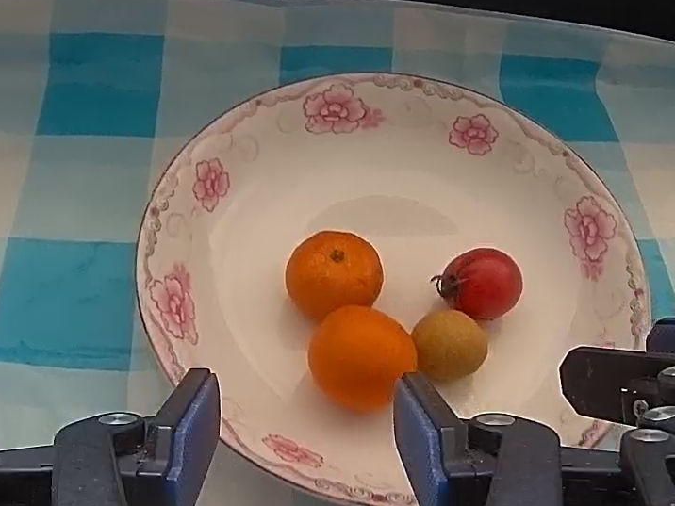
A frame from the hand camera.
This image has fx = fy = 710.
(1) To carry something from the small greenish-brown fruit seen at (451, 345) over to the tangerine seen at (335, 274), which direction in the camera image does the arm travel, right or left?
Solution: Left
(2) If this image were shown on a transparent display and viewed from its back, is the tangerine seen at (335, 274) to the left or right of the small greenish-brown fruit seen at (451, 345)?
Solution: Right
